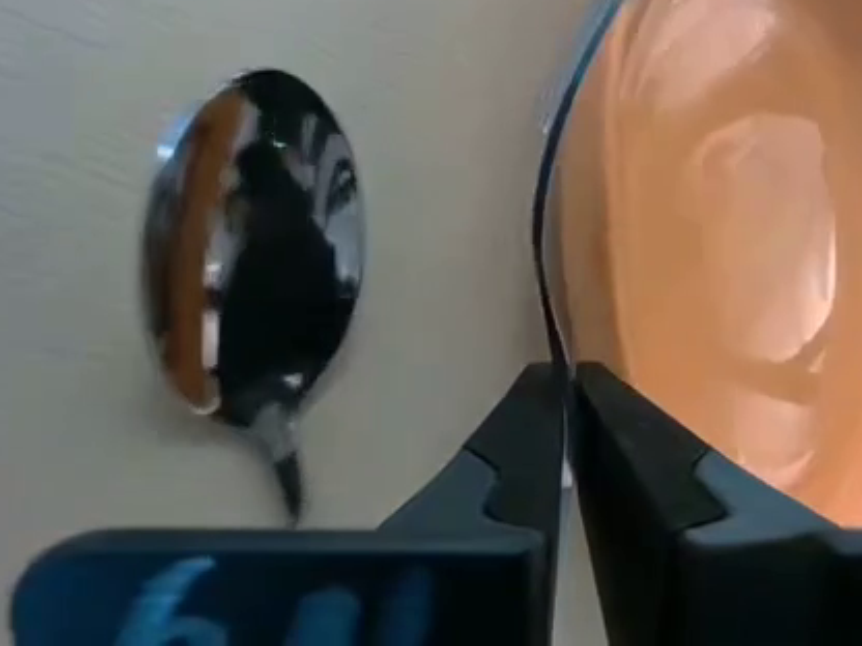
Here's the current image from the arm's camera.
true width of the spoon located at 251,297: 3.4 cm
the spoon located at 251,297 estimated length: 5.8 cm
